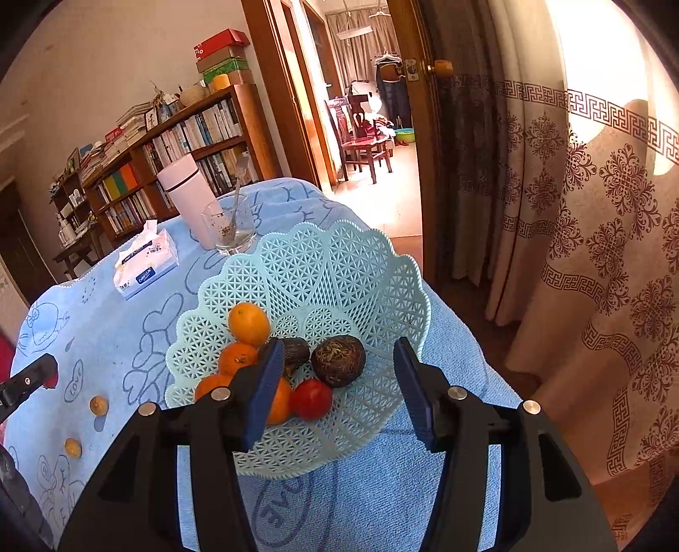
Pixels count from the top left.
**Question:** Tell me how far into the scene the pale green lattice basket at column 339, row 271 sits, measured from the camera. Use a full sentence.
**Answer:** The camera sees the pale green lattice basket at column 339, row 271 at a depth of 23.9 cm.

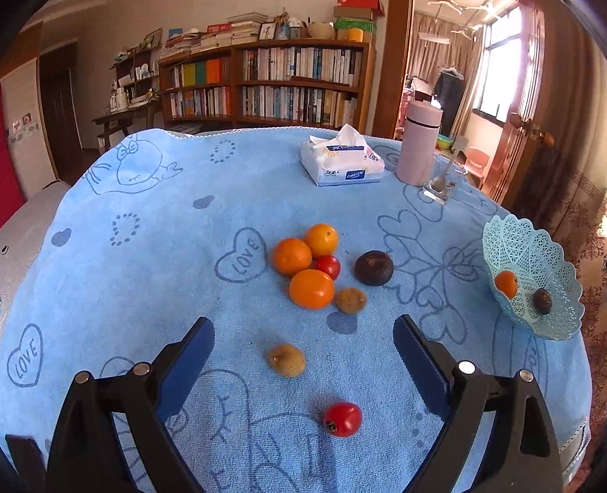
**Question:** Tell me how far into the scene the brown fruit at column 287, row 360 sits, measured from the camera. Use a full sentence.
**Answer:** The camera sees the brown fruit at column 287, row 360 at a depth of 16.5 cm.

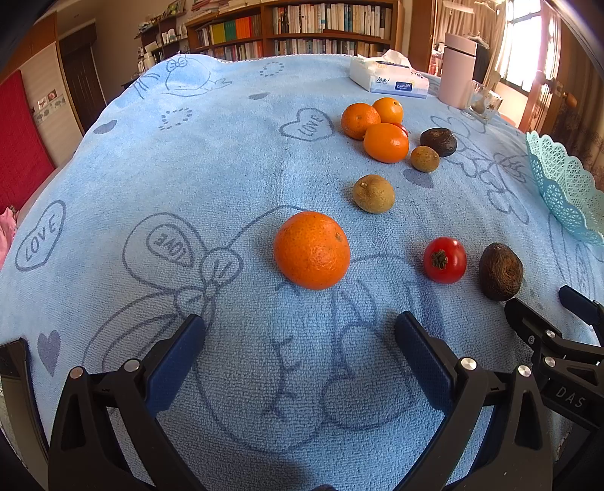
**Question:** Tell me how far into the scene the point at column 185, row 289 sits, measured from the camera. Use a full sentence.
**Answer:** The camera sees the point at column 185, row 289 at a depth of 11.9 cm.

